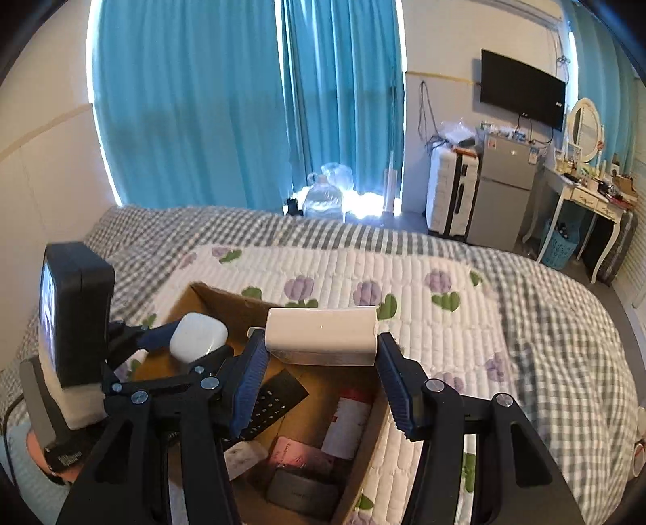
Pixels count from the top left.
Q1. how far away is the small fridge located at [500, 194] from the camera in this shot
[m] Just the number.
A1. 1.242

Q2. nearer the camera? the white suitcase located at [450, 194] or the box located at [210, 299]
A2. box

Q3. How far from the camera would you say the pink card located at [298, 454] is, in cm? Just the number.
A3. 20.9

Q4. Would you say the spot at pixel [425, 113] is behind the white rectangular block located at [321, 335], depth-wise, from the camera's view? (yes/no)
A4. yes

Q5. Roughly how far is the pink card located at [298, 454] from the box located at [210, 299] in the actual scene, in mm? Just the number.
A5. 191

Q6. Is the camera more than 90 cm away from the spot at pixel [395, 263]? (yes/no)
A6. no

